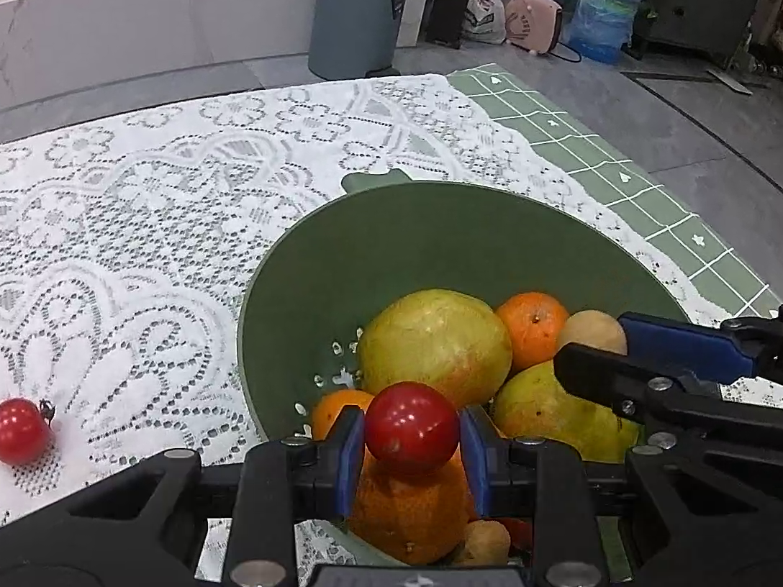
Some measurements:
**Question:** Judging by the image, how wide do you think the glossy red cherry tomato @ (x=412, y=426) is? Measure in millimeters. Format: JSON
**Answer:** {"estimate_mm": 27}

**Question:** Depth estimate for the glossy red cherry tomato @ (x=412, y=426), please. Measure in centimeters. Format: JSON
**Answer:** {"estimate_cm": 14.4}

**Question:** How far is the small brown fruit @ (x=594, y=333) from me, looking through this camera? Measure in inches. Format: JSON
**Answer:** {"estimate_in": 7.1}

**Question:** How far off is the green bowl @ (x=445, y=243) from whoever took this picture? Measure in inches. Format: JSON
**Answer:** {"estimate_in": 10.6}

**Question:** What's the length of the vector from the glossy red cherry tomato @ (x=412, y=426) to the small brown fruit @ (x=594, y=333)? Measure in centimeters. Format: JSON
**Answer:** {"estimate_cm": 7.6}

